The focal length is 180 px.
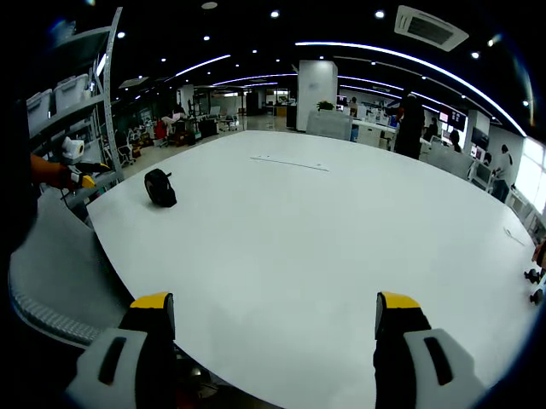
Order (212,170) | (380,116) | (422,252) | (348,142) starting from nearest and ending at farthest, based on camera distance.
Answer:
(422,252)
(212,170)
(348,142)
(380,116)

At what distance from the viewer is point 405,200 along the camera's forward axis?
413 mm

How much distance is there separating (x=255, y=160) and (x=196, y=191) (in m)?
0.28

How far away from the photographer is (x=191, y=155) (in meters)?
0.75

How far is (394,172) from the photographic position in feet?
1.94

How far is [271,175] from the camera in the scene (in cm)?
52.7

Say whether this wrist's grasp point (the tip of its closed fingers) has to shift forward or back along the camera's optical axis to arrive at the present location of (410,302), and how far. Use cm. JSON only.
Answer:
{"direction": "back", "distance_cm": 6.6}

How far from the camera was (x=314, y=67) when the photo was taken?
4.23 meters

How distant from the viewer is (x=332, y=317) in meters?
0.18

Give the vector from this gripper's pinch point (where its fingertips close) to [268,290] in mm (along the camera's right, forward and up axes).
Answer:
(-13, 96, -42)

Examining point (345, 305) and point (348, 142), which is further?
point (348, 142)

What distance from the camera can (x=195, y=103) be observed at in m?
4.83

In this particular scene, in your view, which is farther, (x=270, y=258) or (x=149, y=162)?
(x=149, y=162)

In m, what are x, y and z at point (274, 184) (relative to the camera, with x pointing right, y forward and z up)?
(-0.003, 0.473, 0.070)

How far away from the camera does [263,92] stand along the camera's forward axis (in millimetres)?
5532

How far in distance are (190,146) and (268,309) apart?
4.50 meters

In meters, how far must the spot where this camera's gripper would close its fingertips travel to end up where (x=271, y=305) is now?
0.10

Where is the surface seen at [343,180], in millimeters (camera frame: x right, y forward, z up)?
(202, 504, 92)

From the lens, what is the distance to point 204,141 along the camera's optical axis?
4.04 metres

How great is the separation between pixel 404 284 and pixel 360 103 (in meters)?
7.06

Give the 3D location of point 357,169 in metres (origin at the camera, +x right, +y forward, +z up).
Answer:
(0.289, 0.582, 0.146)

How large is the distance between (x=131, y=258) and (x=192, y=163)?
0.50m

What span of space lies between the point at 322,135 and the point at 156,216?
5.287 feet

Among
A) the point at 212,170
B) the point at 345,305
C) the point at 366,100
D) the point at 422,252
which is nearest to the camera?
the point at 345,305

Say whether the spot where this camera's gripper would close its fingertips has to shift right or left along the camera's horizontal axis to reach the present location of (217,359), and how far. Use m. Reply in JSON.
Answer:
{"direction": "left", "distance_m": 0.066}

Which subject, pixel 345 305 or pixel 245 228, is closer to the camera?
pixel 345 305

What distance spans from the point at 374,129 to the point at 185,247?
3.17m
